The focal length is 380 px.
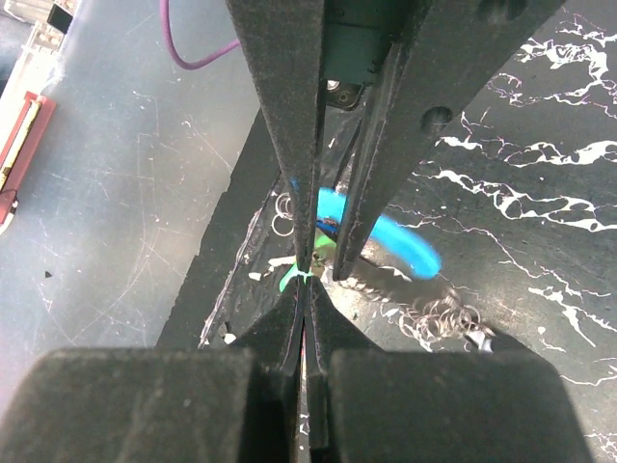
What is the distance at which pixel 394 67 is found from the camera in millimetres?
90

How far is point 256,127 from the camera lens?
437mm

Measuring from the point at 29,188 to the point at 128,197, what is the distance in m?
0.20

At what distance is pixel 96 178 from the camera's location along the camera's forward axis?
0.51 m

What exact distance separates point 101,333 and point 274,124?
47.7 centimetres

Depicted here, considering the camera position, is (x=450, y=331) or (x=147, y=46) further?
(x=147, y=46)

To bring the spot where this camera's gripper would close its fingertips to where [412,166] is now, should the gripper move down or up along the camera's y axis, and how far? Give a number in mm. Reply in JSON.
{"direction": "up", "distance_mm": 40}

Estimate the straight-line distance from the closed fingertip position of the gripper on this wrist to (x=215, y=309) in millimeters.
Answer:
301

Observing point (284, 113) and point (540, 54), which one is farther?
point (540, 54)

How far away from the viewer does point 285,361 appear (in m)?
0.07

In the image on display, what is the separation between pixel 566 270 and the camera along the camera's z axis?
1.040 ft

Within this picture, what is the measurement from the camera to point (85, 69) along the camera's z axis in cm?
55.3

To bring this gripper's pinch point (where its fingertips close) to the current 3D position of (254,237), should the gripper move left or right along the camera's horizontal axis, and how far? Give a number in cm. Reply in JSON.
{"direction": "left", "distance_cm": 6.0}

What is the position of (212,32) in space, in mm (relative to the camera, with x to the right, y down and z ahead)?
(-124, -260, 481)

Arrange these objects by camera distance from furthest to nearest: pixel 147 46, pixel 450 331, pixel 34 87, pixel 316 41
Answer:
pixel 34 87
pixel 147 46
pixel 450 331
pixel 316 41

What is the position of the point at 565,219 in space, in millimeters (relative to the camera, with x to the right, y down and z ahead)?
(221, -14, 322)

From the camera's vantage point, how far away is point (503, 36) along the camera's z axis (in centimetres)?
7.2

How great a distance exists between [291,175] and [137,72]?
1.655 ft

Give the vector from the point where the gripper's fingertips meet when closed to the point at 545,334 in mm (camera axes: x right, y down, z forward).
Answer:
(201, 64, 167)

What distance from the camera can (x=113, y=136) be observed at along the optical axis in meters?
0.52

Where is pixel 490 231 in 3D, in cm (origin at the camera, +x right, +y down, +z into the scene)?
(16.4, -0.3, 34.1)

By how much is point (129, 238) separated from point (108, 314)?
10.0 cm

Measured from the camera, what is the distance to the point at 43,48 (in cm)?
59.2

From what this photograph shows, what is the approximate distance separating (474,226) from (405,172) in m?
0.27

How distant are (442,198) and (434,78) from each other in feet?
0.96

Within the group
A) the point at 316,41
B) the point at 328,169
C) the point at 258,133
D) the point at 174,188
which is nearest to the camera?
the point at 316,41

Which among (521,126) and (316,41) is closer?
(316,41)
